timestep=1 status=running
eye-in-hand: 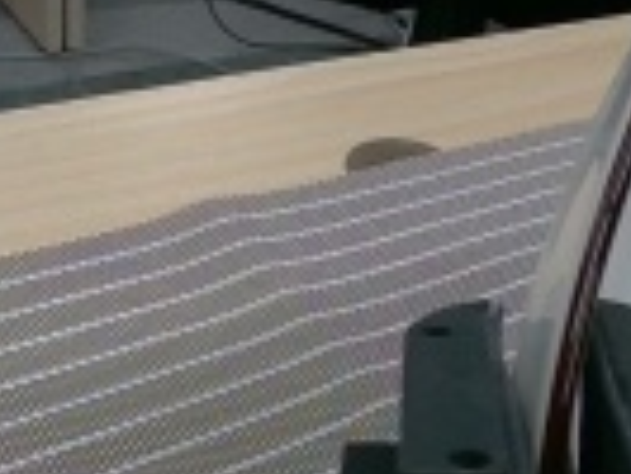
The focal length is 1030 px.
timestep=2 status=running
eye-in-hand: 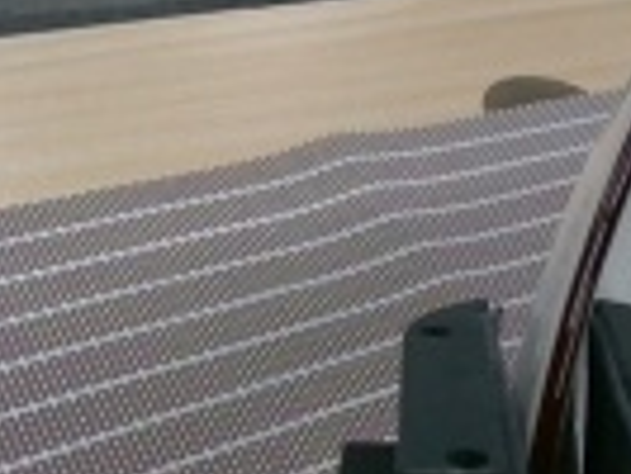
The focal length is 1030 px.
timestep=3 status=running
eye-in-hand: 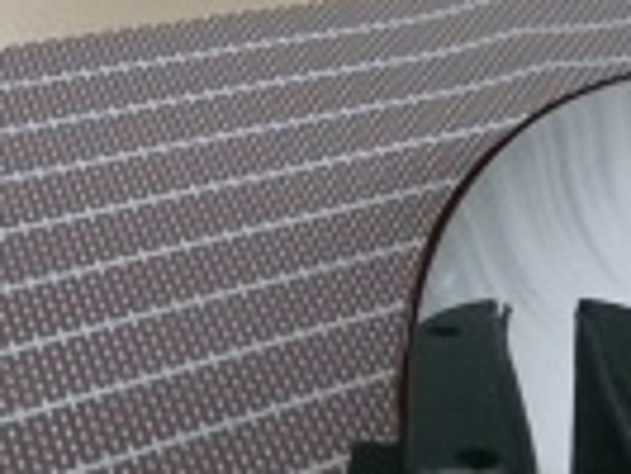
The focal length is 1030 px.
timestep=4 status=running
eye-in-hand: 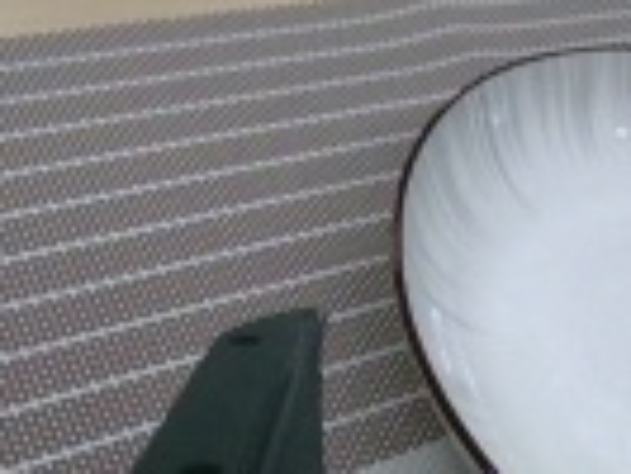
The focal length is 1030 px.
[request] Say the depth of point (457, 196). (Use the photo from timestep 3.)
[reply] about 6.4 inches
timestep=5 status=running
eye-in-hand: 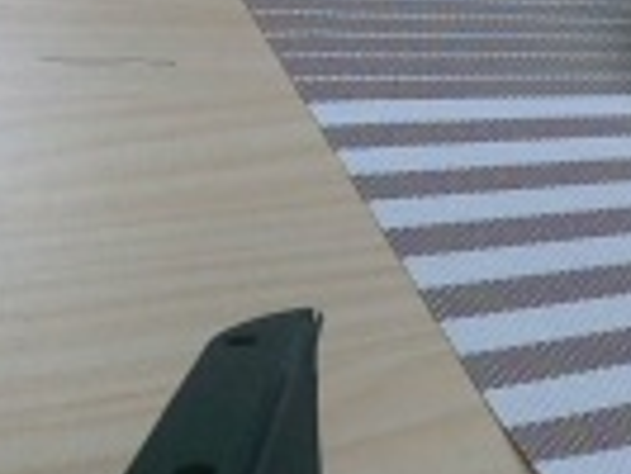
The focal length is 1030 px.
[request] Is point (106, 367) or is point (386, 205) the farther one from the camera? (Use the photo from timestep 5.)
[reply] point (386, 205)
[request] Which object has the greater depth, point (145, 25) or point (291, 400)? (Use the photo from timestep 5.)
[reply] point (145, 25)
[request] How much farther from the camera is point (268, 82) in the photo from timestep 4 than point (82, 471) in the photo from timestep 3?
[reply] 5.1 inches
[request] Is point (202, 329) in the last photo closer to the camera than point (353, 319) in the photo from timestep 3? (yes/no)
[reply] no
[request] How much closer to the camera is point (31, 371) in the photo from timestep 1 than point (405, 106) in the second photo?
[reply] 2.1 inches
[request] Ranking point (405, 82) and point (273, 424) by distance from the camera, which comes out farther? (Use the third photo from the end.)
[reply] point (405, 82)
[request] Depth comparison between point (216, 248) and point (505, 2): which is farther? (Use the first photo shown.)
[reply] point (505, 2)
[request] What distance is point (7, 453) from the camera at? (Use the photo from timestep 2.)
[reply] about 8.5 inches
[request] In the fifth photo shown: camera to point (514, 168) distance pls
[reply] about 11.9 inches
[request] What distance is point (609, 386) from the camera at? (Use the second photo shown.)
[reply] about 3.4 inches
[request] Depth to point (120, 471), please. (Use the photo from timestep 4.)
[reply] about 7.9 inches
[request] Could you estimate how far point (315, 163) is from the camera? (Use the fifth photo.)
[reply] about 11.3 inches
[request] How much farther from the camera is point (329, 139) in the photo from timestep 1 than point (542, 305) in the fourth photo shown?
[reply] 6.4 inches
